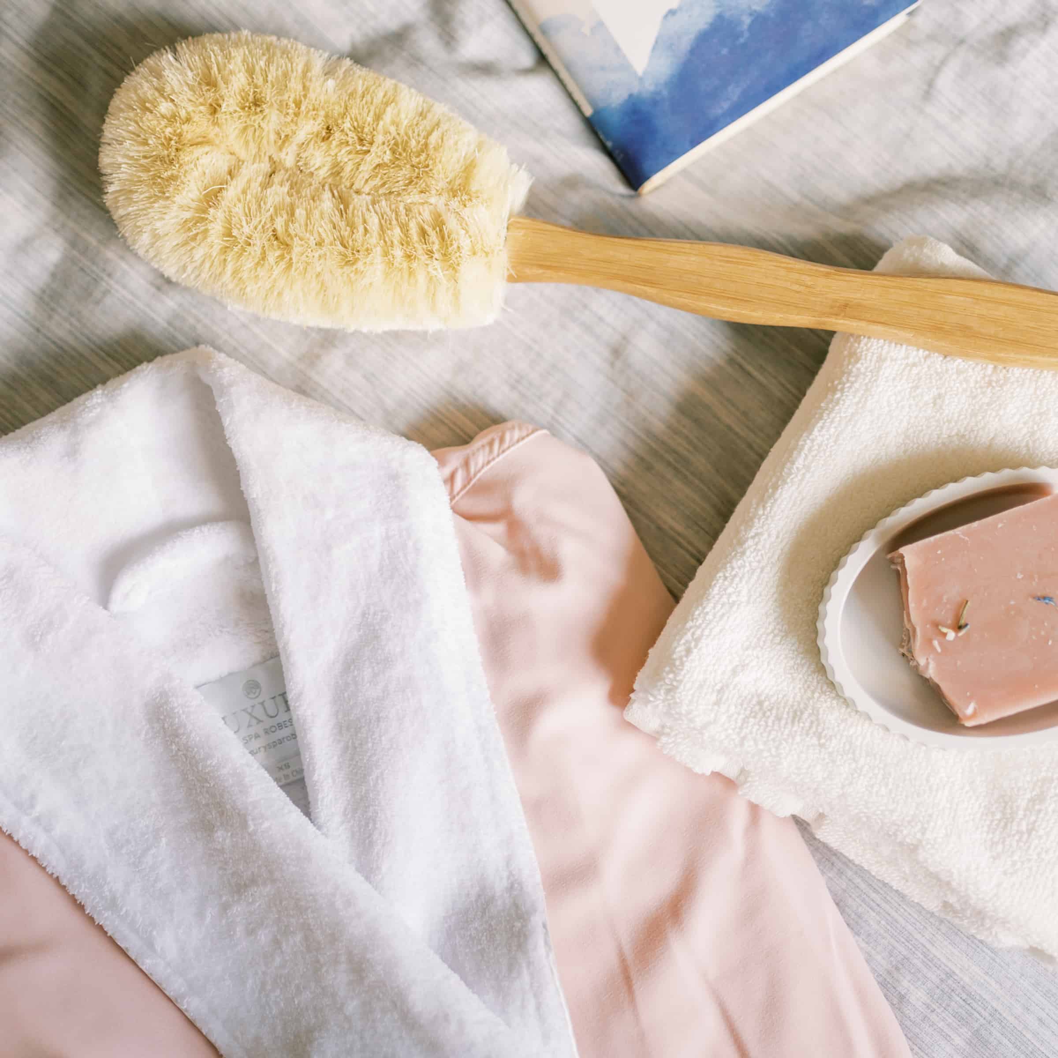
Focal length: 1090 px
[request] Camera-to-white robe label tag range?
Options: 11 cm | 67 cm | 36 cm | 20 cm
[reply] 36 cm
[request] What's the distance to the brush bristle tuft from the camera position?
Options: 35 cm | 16 cm
[reply] 35 cm
[request] At what distance from the camera does pixel (5, 338) appear?
Options: 13 cm | 68 cm | 39 cm | 23 cm
[reply] 39 cm
[request] Kindly provide the distance between the white robe label tag at pixel (262, 723) and the brush bristle tuft at pixel (309, 188).
Options: 18 cm | 12 cm
[reply] 18 cm
[request] Please report the distance between the lens and pixel (844, 284).
Options: 17 cm | 36 cm
[reply] 36 cm
[request] Now find how far pixel (5, 338) is from pixel (844, 284).
Options: 30 cm | 14 cm
[reply] 30 cm
[request] How far is pixel (34, 247) to pixel (5, 778)?
Options: 19 cm | 9 cm | 38 cm
[reply] 19 cm
